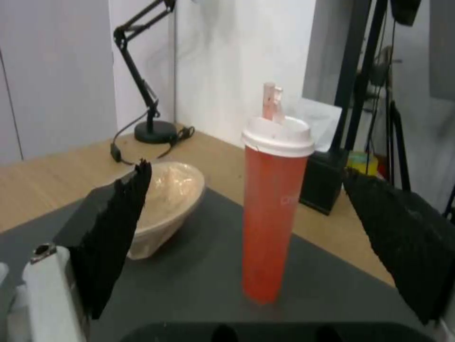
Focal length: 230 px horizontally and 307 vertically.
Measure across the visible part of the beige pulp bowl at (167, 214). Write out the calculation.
Actual span ~ 15.2 cm
Edge pixels: (158, 247), (182, 163)
Apparent span = sqrt((182 - 158)**2 + (247 - 163)**2) = 87 px
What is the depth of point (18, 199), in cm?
47.2
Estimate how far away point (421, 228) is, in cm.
7.8
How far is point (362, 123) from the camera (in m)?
1.512
